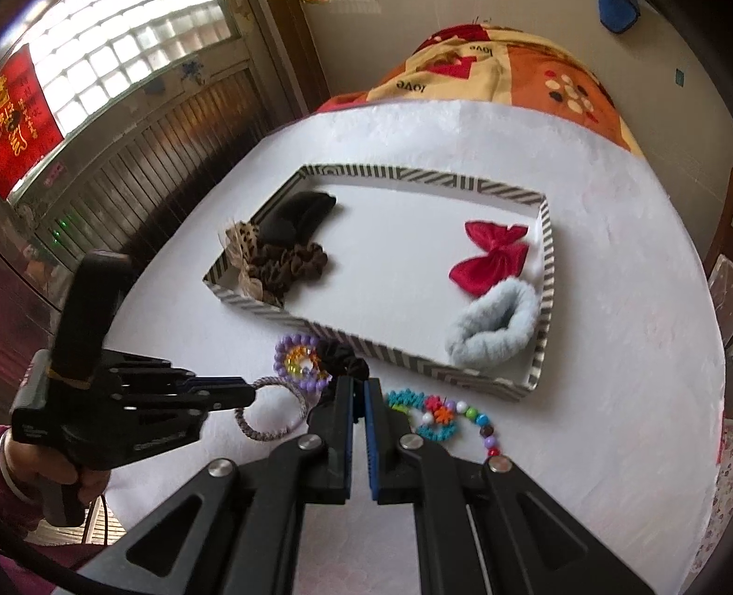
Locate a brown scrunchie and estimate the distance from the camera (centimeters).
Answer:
(287, 264), 28.0 centimeters

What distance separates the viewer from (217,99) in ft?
1.586

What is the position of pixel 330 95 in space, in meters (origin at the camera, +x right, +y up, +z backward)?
(-0.106, 0.654, -0.749)

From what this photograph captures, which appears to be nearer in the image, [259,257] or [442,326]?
[442,326]

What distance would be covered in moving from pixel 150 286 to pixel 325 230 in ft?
0.975

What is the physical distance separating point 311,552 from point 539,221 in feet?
1.261

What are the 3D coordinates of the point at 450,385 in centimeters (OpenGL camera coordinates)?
(6.5, -6.7, -20.4)

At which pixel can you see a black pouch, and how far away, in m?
(296, 220), 0.313 m

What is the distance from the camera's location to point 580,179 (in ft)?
0.949

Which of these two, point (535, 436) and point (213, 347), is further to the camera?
point (213, 347)

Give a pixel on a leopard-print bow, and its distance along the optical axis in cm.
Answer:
(243,243), 28.2 cm

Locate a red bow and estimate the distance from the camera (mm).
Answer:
[492, 257], 246 mm

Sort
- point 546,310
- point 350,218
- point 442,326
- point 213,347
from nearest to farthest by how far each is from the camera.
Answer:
point 546,310 < point 442,326 < point 213,347 < point 350,218

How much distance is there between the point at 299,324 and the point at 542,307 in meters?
0.203

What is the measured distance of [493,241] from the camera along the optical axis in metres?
0.255

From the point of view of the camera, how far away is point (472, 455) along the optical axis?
0.558ft

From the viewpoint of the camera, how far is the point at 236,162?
61.2cm

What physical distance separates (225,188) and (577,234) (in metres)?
0.566

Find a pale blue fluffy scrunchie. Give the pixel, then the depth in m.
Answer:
(494, 327), 0.189 m

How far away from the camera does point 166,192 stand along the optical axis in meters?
0.470

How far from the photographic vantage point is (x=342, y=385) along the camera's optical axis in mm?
112

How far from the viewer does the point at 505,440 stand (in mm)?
172
